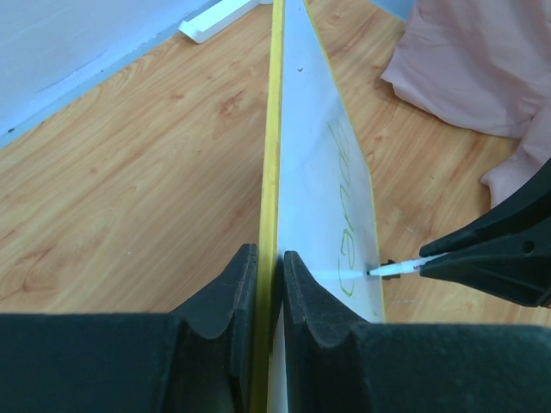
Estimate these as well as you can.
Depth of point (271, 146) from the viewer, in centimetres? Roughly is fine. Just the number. 16
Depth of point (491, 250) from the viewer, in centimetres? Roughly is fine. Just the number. 25
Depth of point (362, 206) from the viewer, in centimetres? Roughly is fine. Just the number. 36
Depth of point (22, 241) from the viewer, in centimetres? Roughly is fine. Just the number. 38
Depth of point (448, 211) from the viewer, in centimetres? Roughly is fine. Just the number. 48
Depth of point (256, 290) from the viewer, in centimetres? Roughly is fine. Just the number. 12
